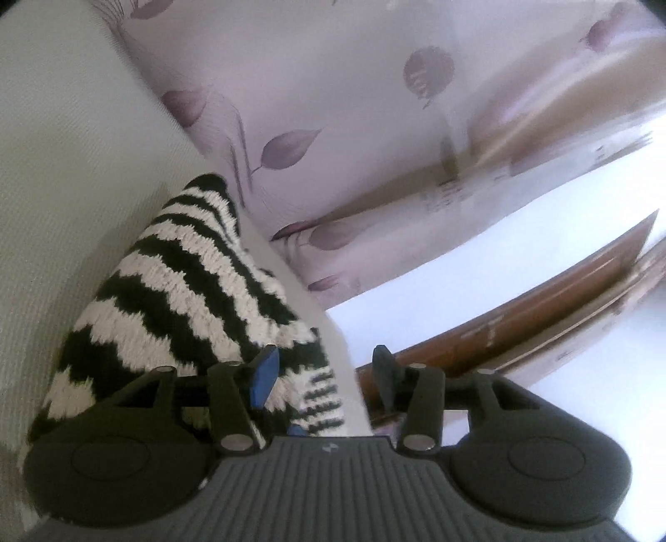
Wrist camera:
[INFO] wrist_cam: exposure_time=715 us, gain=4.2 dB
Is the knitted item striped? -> Yes, it has stripes.
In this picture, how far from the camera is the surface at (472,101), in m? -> 0.399 metres
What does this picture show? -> A black gripper is in front of a black and white striped knitted item on a pale surface, with a leaf-print curtain and a brown wooden strip behind.
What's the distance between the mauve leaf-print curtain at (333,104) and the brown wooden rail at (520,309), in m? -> 0.999 metres
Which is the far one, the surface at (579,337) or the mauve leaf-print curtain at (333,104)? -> the surface at (579,337)
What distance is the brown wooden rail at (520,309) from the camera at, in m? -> 1.003 metres
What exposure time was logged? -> 715 us
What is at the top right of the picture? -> It is a pale fabric curtain with a leaf print.
